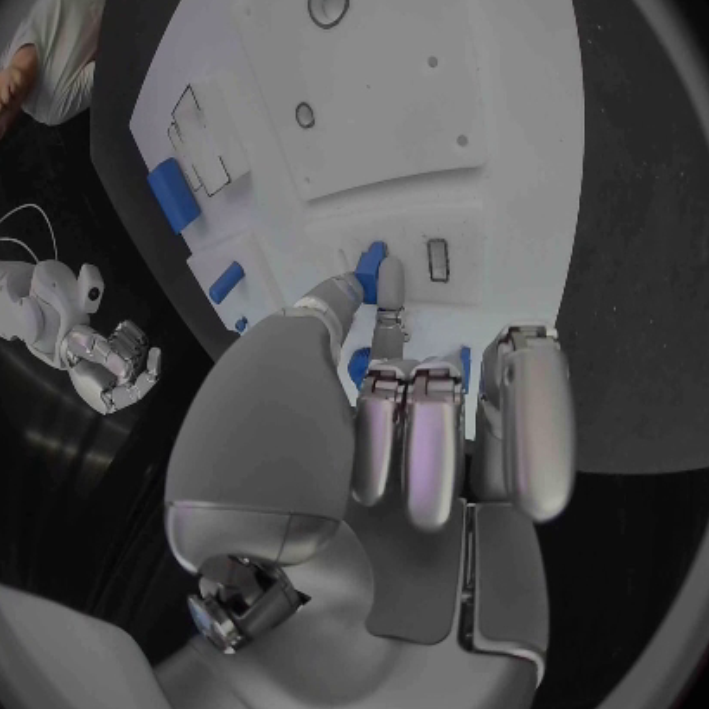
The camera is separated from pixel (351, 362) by 225 mm.
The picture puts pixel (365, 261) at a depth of 127 mm.
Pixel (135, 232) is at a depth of 325 mm.
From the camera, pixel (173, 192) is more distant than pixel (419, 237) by 42 mm.
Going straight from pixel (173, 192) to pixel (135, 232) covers 326 mm.
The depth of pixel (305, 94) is 91 mm.
